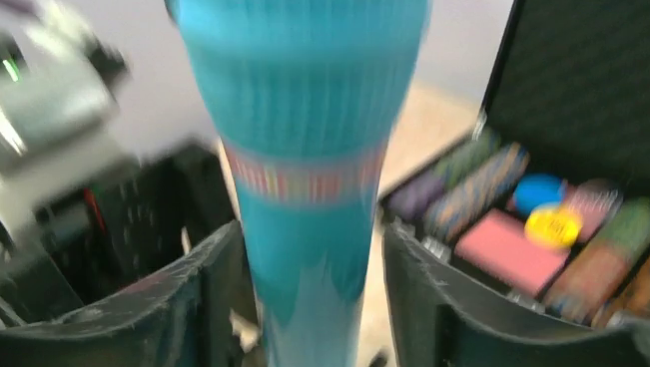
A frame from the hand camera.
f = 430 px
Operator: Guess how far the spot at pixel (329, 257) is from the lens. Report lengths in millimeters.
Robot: Around 97 millimeters.
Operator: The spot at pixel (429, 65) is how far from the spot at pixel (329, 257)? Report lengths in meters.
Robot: ~0.761 meters
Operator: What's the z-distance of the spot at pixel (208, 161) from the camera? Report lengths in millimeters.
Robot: I'd estimate 208 millimeters.
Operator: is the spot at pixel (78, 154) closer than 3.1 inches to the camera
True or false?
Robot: false
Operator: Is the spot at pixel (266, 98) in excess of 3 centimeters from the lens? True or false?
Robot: true
